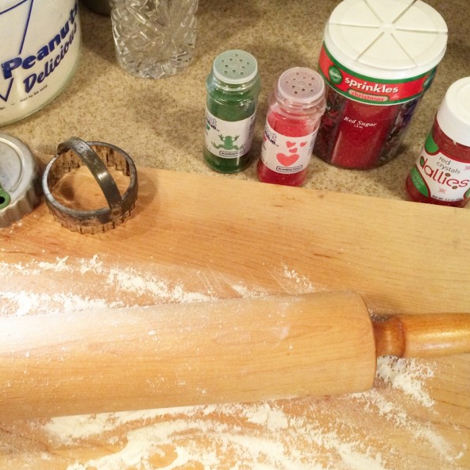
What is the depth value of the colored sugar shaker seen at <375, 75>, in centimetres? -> 57.1 cm
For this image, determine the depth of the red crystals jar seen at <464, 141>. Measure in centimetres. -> 56.9 cm
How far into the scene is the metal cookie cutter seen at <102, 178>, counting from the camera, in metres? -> 0.586 m
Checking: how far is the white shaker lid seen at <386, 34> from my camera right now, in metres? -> 0.579 m
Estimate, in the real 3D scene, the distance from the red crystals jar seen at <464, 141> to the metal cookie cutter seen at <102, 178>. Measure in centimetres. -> 22.4 cm
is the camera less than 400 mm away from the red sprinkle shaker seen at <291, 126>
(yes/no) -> no
